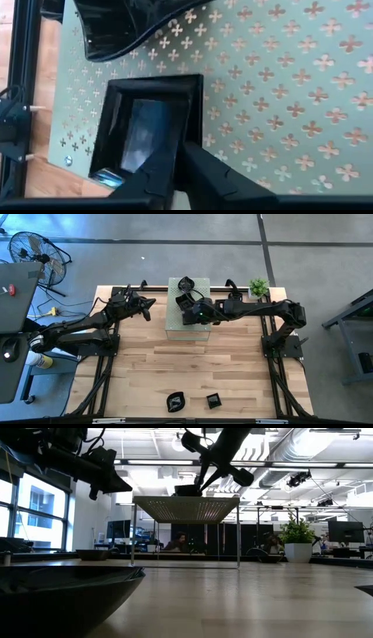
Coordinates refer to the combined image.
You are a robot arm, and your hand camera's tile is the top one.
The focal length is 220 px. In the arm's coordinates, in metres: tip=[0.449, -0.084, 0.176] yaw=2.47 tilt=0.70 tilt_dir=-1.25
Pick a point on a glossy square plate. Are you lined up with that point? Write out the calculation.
Glossy square plate: at (148, 126)
Spot straight below the gripper: (204, 141)
Offset right in the picture ≈ -0.026 m
Offset up in the picture ≈ 0.009 m
Picture right, in the arm's axes = (cos(yaw), sin(yaw)) = (cos(2.47), sin(2.47)) = (-0.783, 0.622)
Picture up, in the arm's axes = (-sin(yaw), cos(yaw)) = (-0.622, -0.783)
Move = offset right × picture right + offset up × picture up = -0.026 × (-0.783, 0.622) + 0.009 × (-0.622, -0.783) = (0.015, -0.023) m
New position = tip + move = (0.449, -0.084) + (0.015, -0.023) = (0.464, -0.107) m
Distance to move = √(0.015² + (-0.023)²) = 0.027 m
Lined up (within 0.02 m)? 0.027 ≥ 0.02, so no
